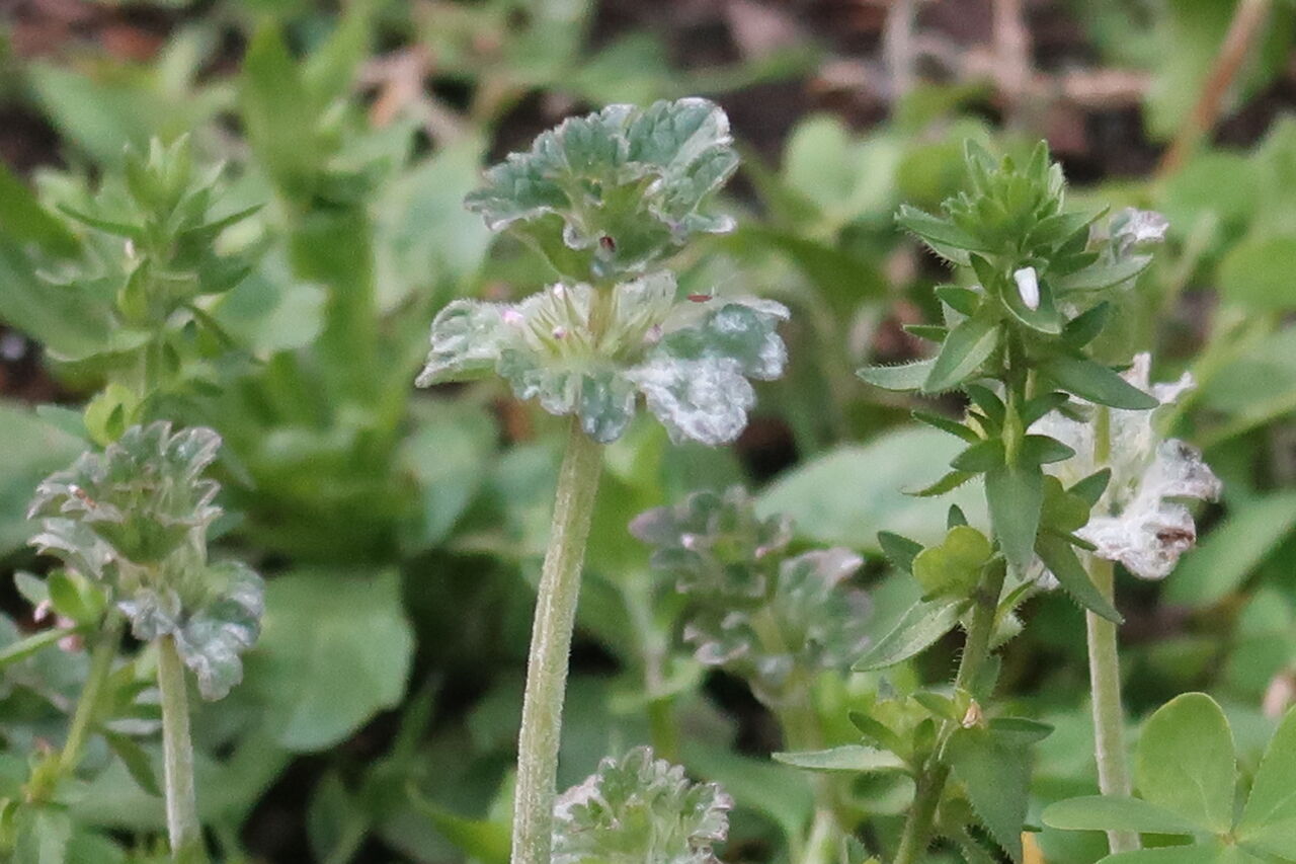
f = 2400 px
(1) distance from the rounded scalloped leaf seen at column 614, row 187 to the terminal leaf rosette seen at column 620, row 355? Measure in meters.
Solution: 0.013 meters.
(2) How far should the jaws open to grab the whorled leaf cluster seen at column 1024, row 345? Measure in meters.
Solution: 0.021 meters.
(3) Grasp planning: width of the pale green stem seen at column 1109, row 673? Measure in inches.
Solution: 0.1 inches.
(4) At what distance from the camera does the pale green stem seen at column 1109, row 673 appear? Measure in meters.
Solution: 0.192 meters.
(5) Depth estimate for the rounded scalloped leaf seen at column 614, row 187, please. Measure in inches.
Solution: 6.9 inches.
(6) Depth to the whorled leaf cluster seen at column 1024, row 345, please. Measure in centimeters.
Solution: 17.2 centimeters.
